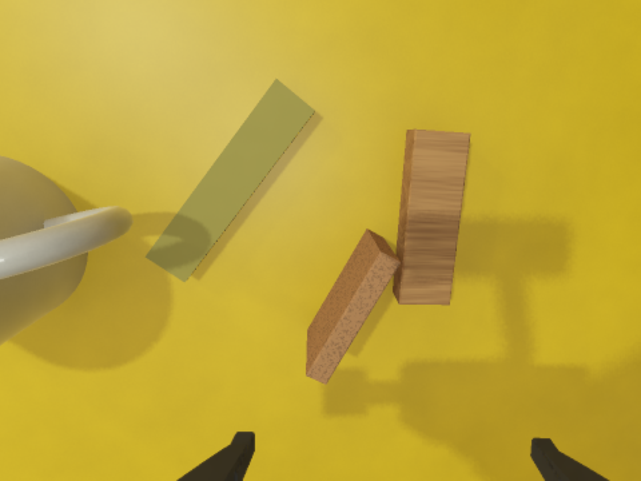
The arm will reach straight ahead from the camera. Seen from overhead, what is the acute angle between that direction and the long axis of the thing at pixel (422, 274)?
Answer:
Approximately 6°.
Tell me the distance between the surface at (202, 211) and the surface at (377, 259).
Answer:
Approximately 79 millimetres.
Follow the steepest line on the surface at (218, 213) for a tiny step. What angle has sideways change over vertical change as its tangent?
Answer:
Approximately 90°.
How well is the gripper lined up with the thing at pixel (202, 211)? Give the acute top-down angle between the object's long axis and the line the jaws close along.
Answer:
Approximately 52°.
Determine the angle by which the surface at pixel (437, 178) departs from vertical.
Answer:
Approximately 90°.
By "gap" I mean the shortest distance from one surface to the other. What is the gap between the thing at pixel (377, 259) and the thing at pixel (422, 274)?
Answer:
Approximately 7 millimetres.
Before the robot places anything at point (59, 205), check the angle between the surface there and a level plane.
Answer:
Approximately 89°.
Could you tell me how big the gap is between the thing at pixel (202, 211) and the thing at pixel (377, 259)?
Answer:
Approximately 51 millimetres.
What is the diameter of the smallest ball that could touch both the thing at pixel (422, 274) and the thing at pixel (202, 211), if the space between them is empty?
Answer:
Approximately 41 millimetres.
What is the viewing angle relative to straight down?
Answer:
Approximately 14°.
